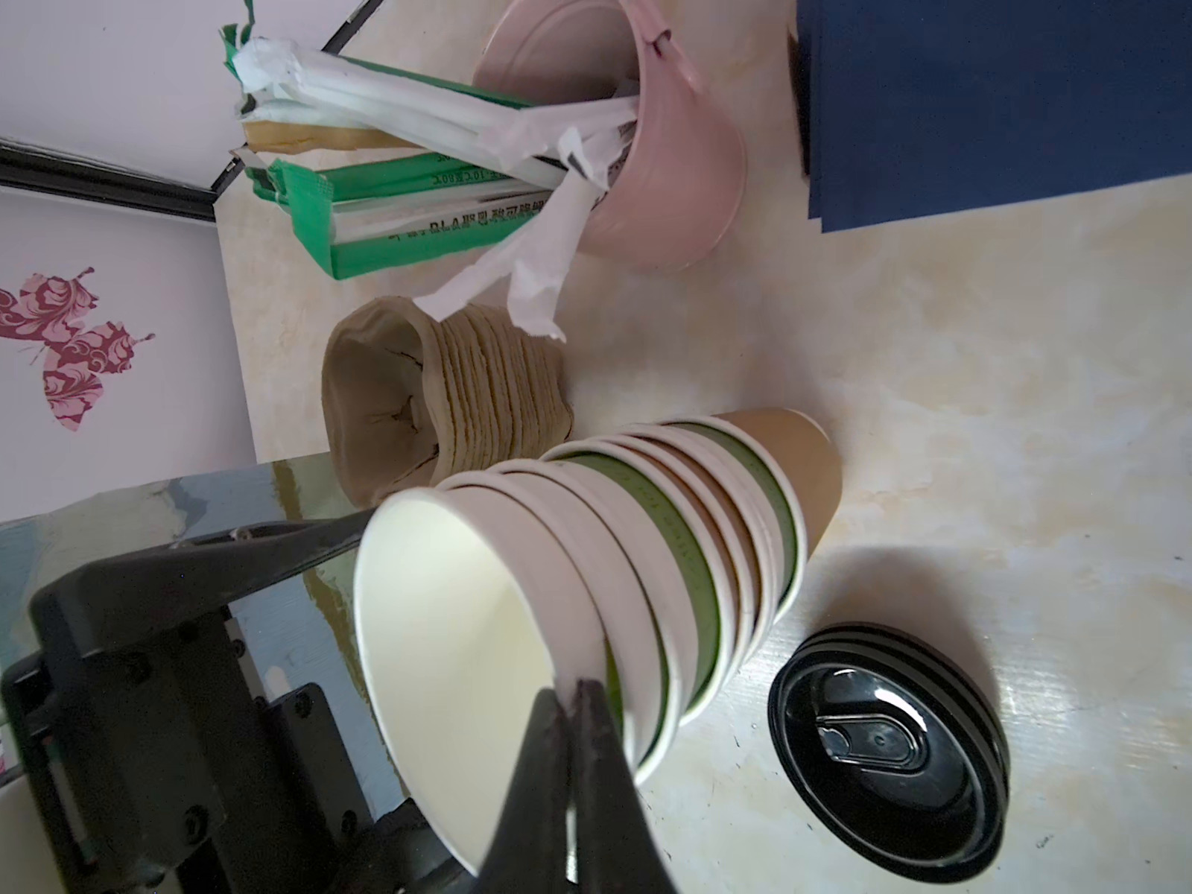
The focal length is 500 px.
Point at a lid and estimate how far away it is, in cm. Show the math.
Position in the image: (890, 743)
Endpoints: (831, 829), (964, 675)
Apparent span = sqrt((964 - 831)^2 + (829 - 675)^2) = 203 px
Real span ≈ 9.3 cm
Distance from the camera = focal length * real span / apparent span = 500 * 9.3 / 203 = 22.9 cm
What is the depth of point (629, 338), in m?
0.324
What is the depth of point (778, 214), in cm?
26.5
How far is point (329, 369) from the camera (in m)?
0.293
